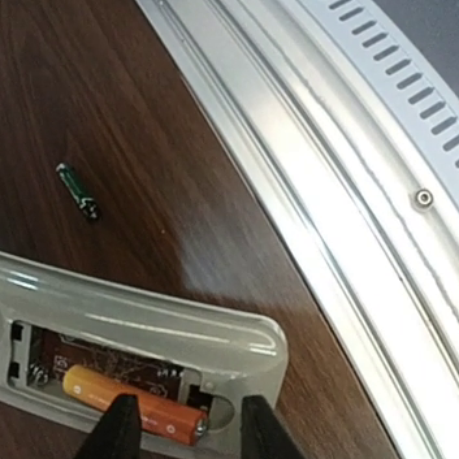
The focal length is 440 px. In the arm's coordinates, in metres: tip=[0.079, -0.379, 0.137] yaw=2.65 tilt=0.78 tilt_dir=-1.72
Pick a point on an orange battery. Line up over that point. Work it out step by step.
Orange battery: pixel (169, 420)
Spot straight below the gripper: (208, 402)
Offset right in the image ≈ -0.010 m
Offset up in the image ≈ -0.005 m
Image right, in the arm's axes = (cos(yaw), sin(yaw)) = (cos(2.65), sin(2.65)) = (-0.882, 0.472)
Image up, in the arm's axes = (-sin(yaw), cos(yaw)) = (-0.472, -0.882)
Move = offset right · image right + offset up · image up = -0.010 · (-0.882, 0.472) + (-0.005) · (-0.472, -0.882) = (0.011, 0.000) m
Goal = tip + move = (0.079, -0.379) + (0.011, 0.000) = (0.090, -0.379) m
Length of the move = √(0.011² + 0.000²) = 0.011 m
Lined up to begin with (within 0.02 m)? 0.011 < 0.02, so yes
